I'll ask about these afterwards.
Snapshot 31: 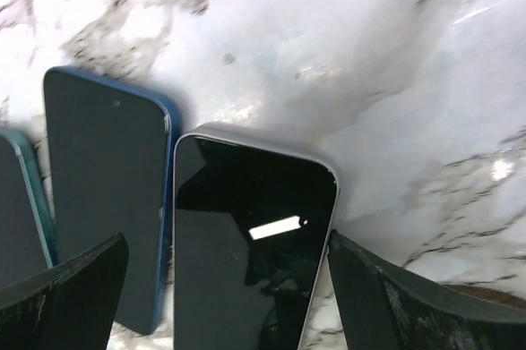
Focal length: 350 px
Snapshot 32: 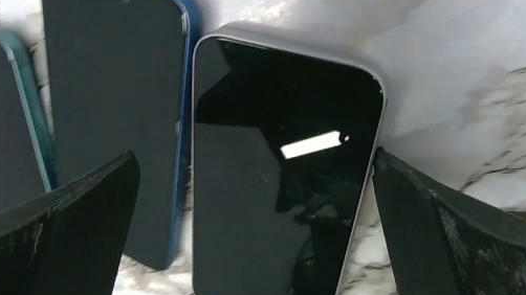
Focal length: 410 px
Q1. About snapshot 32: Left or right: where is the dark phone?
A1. left

